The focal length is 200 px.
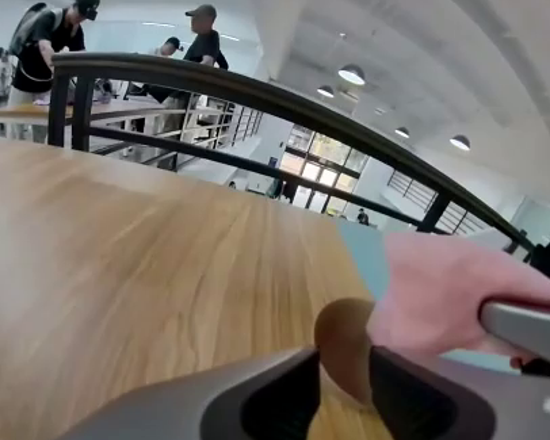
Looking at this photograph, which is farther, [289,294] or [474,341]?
[289,294]

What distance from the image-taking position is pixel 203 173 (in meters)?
2.552

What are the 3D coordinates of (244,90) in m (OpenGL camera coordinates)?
(-0.101, 0.360, -0.554)

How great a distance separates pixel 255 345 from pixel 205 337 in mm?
48

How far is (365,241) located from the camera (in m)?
0.473

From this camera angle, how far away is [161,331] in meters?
0.174

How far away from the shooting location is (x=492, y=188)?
357.9cm

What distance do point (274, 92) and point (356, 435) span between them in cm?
71.3

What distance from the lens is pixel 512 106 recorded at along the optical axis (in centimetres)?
225.9

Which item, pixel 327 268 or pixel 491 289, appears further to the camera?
pixel 327 268

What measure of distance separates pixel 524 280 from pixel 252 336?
0.246m

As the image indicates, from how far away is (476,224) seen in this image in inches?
145.12

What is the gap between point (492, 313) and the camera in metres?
0.081

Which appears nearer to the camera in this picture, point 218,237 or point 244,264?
point 244,264

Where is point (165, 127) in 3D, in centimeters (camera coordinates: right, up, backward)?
(-102.3, 83.5, -184.9)

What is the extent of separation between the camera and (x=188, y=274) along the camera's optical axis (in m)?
0.246

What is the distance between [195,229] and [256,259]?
109 millimetres

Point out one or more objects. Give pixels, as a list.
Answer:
- brown bowl (339, 332)
